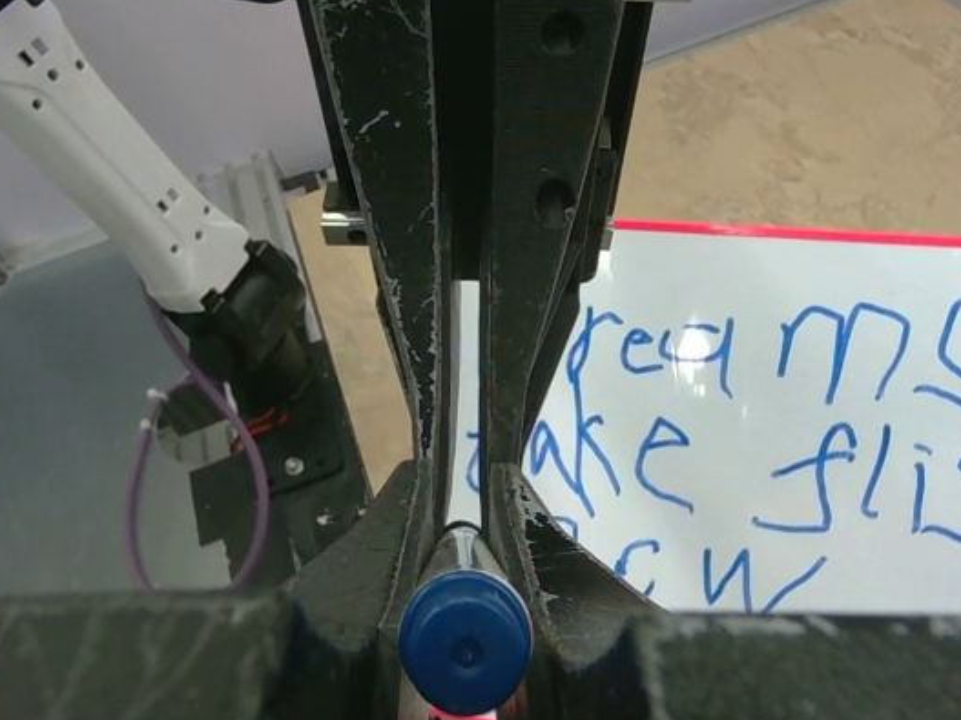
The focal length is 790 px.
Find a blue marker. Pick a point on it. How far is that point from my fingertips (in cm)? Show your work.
Where the fingertips would meet: pixel (465, 485), depth ≈ 14.8 cm
Blue marker: pixel (464, 638), depth ≈ 7.2 cm
Ahead = object depth - fingertip depth = 7.2 - 14.8 = -7.6 cm
Right of the fingertips ≈ 0.1 cm
Down from the fingertips ≈ 0.1 cm
Total distance = √(ahead² + right² + down²) = √((-7.6)² + 0.1² + 0.1²) = 7.6 cm
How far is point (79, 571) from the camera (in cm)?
57.7
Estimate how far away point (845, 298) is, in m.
0.410
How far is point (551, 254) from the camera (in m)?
0.159
